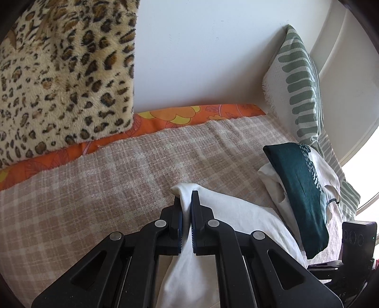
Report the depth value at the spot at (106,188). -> 166 millimetres
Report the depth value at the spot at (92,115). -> 179 millimetres
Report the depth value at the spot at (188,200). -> 105 millimetres
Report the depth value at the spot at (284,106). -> 458 millimetres
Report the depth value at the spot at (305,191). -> 194 millimetres
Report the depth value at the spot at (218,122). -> 323 millimetres
